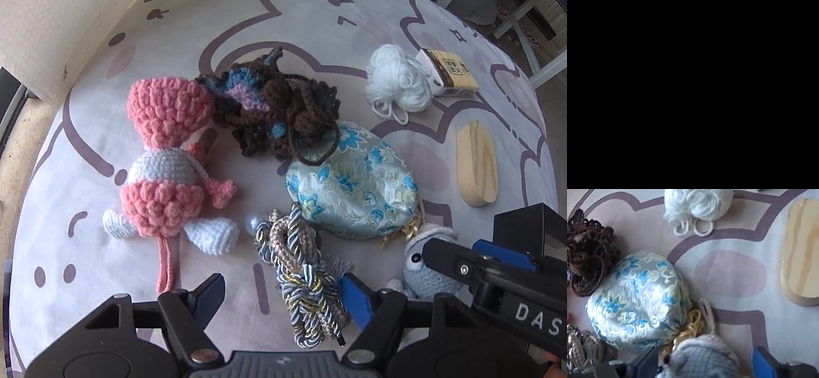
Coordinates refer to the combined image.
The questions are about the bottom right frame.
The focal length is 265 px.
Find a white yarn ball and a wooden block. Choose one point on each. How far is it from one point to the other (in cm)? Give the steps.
White yarn ball: pixel (698, 197), depth: about 22.2 cm
Wooden block: pixel (812, 250), depth: about 19.6 cm
Offset in the image plane: about 10.4 cm
Depth offset = 22.2 - 19.6 = 2.6 cm
Total distance = sqrt(offset in the image plane^2 + depth offset^2) = sqrt(10.4^2 + 2.6^2) = 10.7 cm
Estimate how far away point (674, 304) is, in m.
0.20
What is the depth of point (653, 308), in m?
0.20
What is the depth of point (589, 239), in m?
0.22
